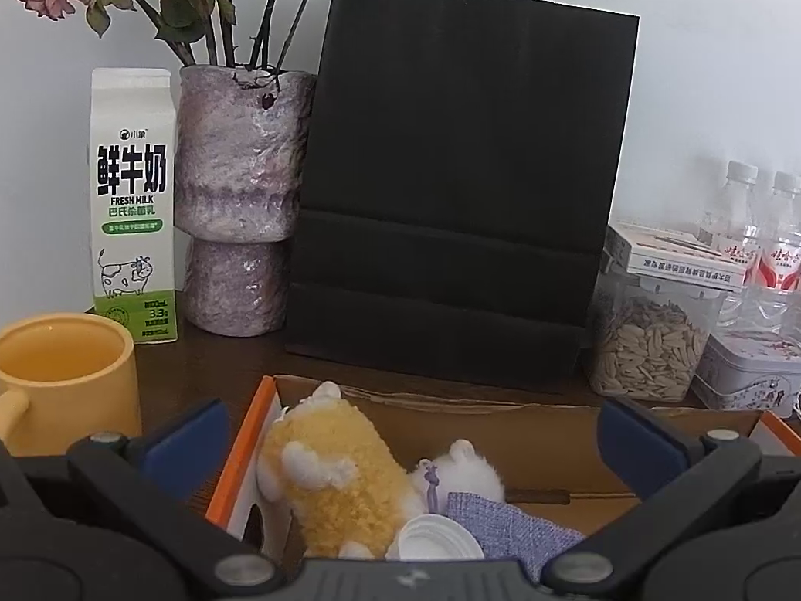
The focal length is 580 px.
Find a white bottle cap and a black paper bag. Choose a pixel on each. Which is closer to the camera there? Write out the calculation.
White bottle cap: at (737, 170), depth ~ 51.6 cm
Black paper bag: at (466, 121), depth ~ 45.2 cm
Comparison: 45.2 < 51.6
Answer: black paper bag
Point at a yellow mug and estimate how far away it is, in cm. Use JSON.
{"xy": [63, 383], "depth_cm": 25.5}
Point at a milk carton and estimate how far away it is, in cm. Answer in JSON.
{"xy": [132, 107], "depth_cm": 41.2}
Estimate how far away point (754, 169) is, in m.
0.511
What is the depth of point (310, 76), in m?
0.473
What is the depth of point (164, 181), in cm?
43.8
